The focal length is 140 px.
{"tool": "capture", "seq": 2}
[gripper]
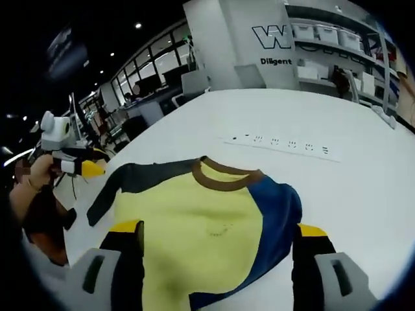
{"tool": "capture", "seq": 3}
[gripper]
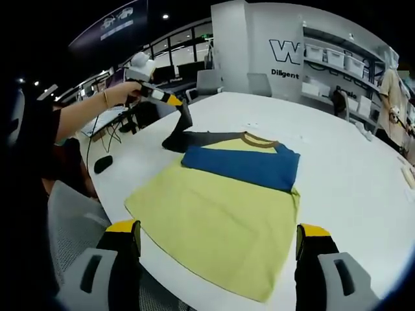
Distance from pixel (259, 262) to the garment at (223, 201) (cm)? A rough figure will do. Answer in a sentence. My estimate is 15 cm.
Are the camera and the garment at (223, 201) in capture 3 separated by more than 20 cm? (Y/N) Y
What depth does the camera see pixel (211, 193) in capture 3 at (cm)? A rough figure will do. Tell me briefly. Maybe 30 cm.
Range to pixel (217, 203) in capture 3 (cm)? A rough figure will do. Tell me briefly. Looks like 28 cm.
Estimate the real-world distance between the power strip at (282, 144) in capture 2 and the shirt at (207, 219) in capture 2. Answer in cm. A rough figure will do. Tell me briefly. Roughly 23 cm.
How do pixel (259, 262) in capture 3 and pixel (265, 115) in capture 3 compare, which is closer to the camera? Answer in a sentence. Pixel (259, 262) in capture 3 is nearer.
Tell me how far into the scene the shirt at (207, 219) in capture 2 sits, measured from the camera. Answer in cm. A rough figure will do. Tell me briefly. 19 cm, roughly.
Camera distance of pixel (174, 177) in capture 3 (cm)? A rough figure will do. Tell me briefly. 34 cm or so.
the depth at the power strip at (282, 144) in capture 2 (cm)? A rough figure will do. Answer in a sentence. It's about 29 cm away.
